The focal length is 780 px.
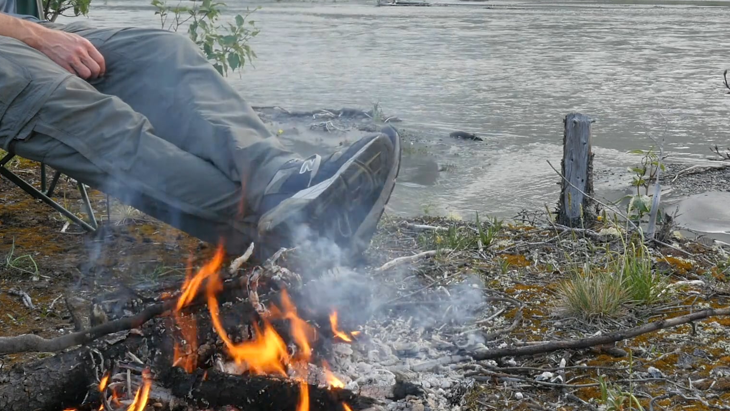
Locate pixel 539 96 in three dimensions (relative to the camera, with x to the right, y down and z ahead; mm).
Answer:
(1703, -1065, 7626)

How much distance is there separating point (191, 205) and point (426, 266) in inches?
39.2

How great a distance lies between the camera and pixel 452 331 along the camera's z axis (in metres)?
2.43

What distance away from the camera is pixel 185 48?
2.91 meters

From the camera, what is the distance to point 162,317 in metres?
2.10

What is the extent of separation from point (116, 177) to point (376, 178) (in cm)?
82

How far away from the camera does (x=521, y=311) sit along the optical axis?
102 inches

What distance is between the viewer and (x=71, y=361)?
1.96m

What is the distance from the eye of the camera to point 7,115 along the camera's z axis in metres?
2.47

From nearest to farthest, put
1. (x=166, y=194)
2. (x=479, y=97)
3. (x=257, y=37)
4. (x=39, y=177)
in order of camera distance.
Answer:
(x=166, y=194), (x=39, y=177), (x=479, y=97), (x=257, y=37)

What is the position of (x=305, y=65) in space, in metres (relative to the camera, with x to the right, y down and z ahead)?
(-0.71, -1.65, 9.26)

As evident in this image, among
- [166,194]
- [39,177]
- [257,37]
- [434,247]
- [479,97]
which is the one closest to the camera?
[166,194]

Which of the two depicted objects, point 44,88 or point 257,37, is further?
point 257,37

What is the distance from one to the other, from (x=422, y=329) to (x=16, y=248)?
71.6 inches

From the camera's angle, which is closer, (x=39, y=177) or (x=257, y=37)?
(x=39, y=177)

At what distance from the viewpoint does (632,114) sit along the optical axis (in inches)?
264

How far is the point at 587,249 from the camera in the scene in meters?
3.22

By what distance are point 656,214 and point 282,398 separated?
78.6 inches

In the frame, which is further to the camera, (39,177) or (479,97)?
(479,97)

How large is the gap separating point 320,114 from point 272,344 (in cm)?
449

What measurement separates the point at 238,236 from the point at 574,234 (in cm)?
157

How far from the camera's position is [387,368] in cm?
216

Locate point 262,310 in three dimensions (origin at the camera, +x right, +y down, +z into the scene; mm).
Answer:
(-274, 280, 2073)
